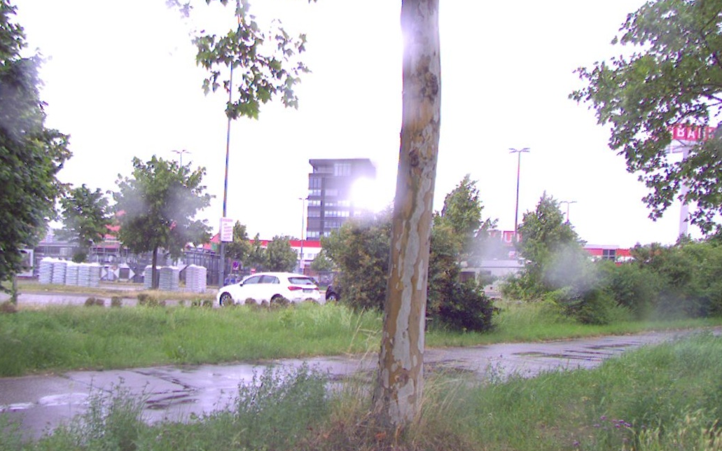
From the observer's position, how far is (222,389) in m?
8.62

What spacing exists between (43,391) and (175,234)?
99.0ft

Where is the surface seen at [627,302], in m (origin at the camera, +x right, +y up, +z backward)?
(9.47, -2.78, -26.90)

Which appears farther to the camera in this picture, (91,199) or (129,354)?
(91,199)

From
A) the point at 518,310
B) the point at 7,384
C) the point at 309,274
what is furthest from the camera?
the point at 309,274

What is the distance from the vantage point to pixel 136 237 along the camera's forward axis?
116 feet

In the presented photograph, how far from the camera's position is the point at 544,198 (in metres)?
39.8

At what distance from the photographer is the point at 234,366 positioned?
424 inches

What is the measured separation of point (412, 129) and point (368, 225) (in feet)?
44.0

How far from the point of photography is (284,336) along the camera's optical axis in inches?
523

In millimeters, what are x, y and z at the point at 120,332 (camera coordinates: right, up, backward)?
(-4995, -2135, -13801)

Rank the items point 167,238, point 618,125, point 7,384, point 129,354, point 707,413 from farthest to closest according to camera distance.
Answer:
point 167,238 > point 618,125 > point 129,354 > point 7,384 > point 707,413

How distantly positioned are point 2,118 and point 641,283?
24582 millimetres

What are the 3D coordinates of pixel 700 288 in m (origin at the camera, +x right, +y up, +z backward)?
(14.49, -2.77, -32.78)

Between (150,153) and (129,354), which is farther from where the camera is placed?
(150,153)

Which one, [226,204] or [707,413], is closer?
[707,413]

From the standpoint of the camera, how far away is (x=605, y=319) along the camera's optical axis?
2421cm

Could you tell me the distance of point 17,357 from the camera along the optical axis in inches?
351

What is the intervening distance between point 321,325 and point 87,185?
45.6 metres

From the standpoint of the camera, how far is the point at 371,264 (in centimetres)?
1830

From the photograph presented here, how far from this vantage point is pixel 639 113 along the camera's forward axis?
15560 mm

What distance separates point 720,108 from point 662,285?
13.8m

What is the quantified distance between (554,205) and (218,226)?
18098 millimetres
